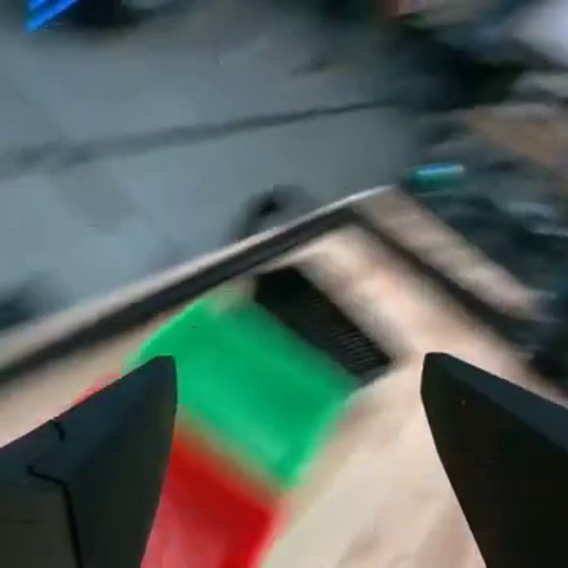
Q: Based on the wrist camera image, which vertical direction must the end effector shift to point directly at the red basket located at (213, 523)?
=> Down
Advance the TCP 300 mm along its approach direction: would it remain short of the red basket located at (213, 523)? (Y/N)
=> N
To center the gripper on the red basket located at (213, 523), go left or right?
=> Left
